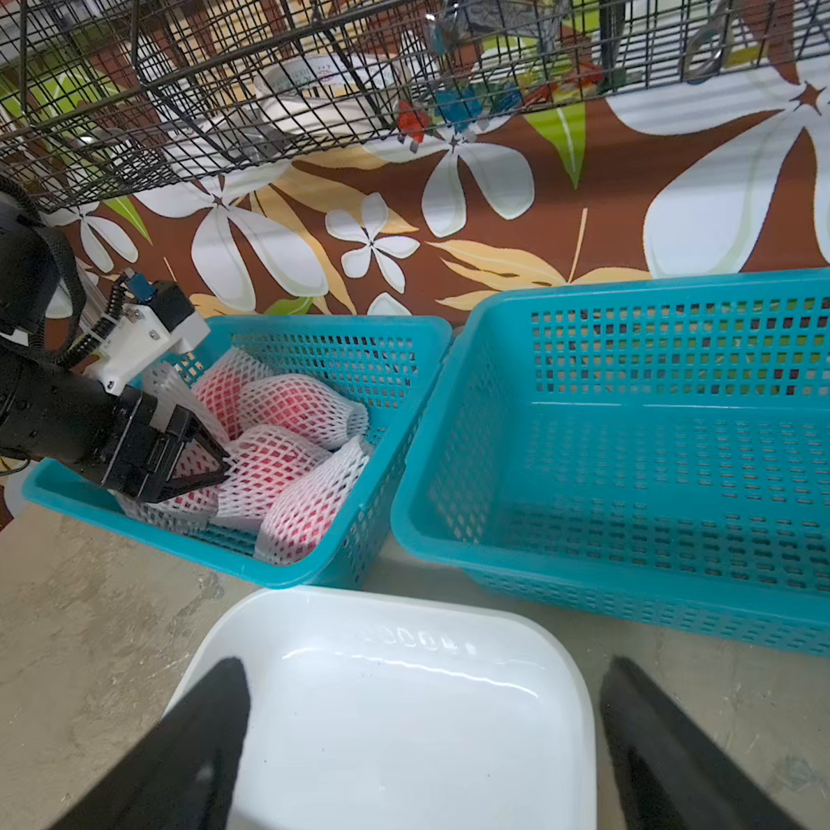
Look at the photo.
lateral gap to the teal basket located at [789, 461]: Right 27.8 cm
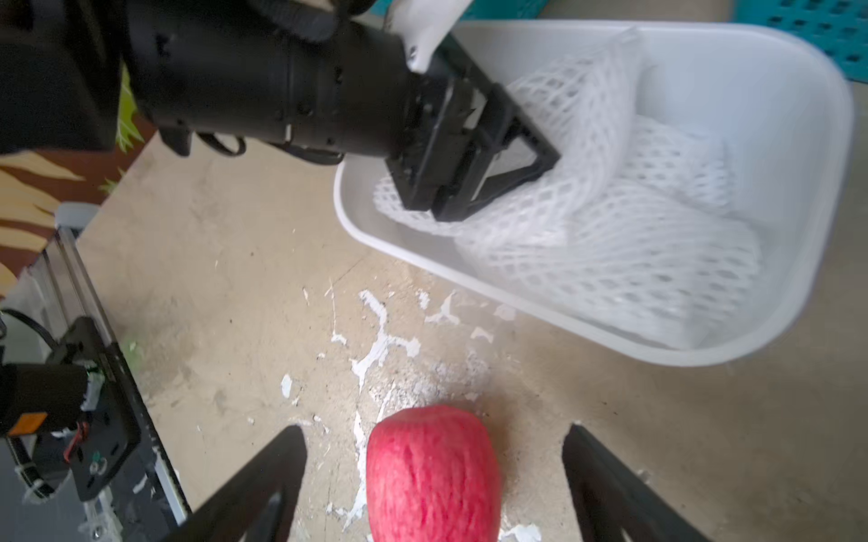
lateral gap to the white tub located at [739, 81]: Right 15.8 cm
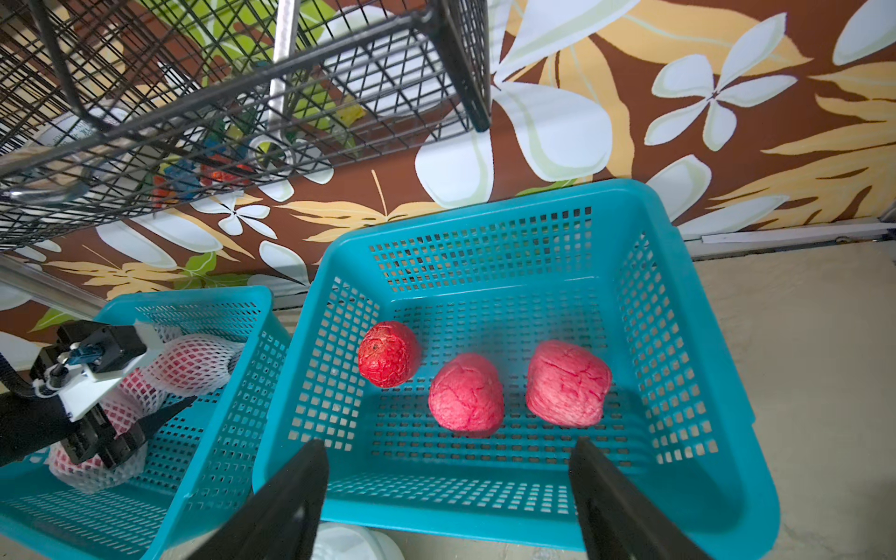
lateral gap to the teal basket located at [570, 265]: Right 14.0 cm
